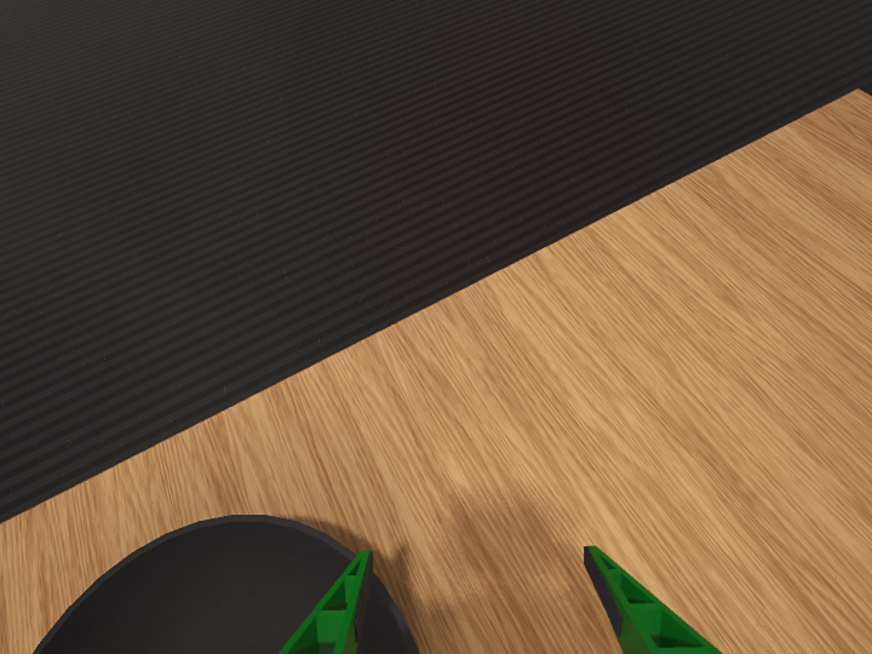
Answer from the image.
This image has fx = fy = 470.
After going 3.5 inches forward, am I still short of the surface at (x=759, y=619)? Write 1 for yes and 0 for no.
0
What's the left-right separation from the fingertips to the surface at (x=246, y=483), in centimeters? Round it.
Left 13 centimeters
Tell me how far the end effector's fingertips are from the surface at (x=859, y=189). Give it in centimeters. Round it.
40 centimeters
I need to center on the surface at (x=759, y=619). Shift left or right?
Right
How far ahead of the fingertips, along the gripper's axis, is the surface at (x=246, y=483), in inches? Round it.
4 inches
